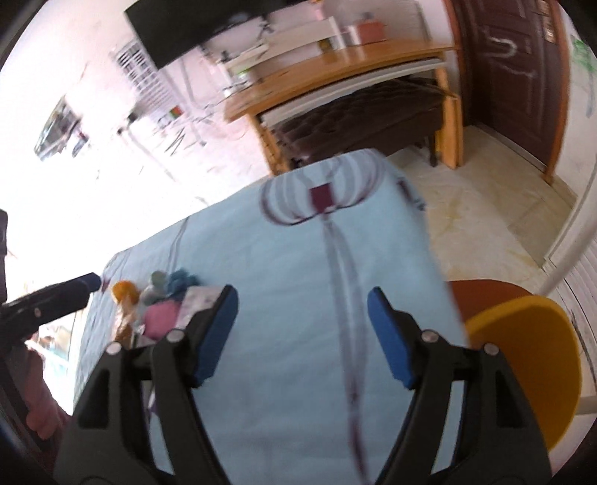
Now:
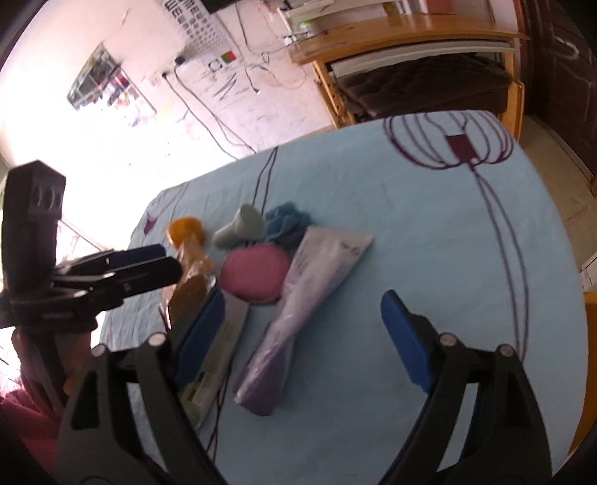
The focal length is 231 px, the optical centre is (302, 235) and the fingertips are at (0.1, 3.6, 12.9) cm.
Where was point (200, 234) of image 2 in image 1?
[134, 293]
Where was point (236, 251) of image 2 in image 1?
[152, 306]
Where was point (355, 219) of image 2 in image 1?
[225, 277]
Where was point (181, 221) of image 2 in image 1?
[121, 283]
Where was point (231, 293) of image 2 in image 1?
[148, 336]
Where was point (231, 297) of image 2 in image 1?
[148, 340]
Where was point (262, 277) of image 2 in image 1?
[164, 325]
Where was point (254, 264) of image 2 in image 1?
[161, 315]
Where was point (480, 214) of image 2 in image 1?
[320, 260]
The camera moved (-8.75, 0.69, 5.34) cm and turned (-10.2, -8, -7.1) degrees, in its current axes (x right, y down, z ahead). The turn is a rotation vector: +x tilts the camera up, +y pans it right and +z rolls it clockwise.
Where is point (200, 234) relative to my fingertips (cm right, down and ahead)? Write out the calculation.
In image 1: (134, 293)
Lens distortion: too large to triangulate
Depth by eye ≈ 22.9 cm
Right of the camera ≈ -10.9 cm
Down from the camera ≈ -0.1 cm
From the fingertips = (right, down, depth) - fingertips = (-10.9, -0.1, 22.9) - (0.1, 3.6, 12.9) = (-11.0, -3.7, 10.0) cm
Between the fingers? no
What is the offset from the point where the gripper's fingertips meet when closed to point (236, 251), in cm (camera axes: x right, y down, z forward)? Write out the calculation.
In image 1: (152, 306)
Lens distortion: too large to triangulate
Depth by eye ≈ 18.7 cm
Right of the camera ≈ -5.6 cm
Down from the camera ≈ 1.4 cm
From the fingertips = (right, down, depth) - fingertips = (-5.6, 1.4, 18.7) - (0.1, 3.6, 12.9) = (-5.7, -2.2, 5.8) cm
Between the fingers? no
